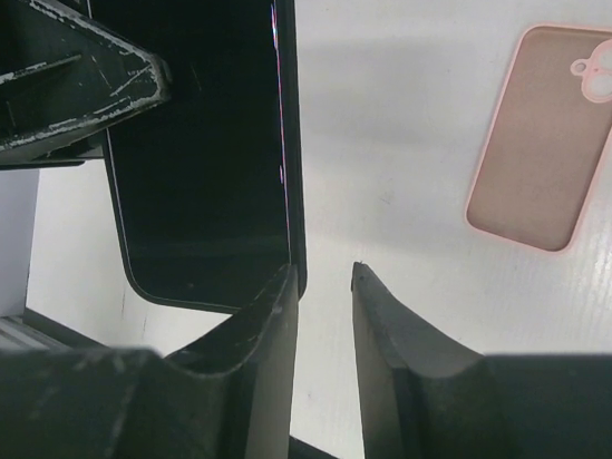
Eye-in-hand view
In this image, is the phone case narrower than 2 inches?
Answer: No
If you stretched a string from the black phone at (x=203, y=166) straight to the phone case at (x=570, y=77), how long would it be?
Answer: ~10.2 inches
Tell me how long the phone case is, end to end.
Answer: ~5.9 inches
